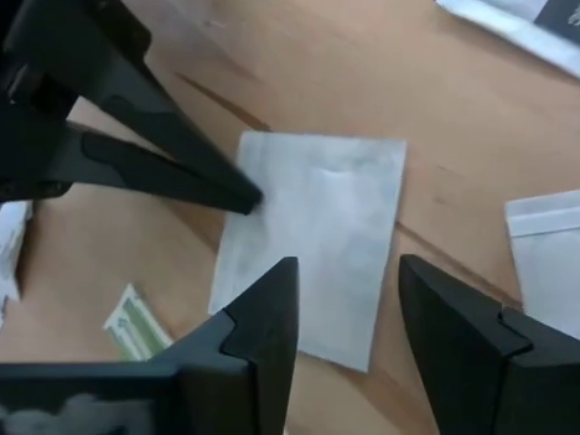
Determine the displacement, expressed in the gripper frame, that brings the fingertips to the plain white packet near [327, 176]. 9 mm left, 24 mm up, 17 mm forward
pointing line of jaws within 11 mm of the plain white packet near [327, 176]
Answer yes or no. No
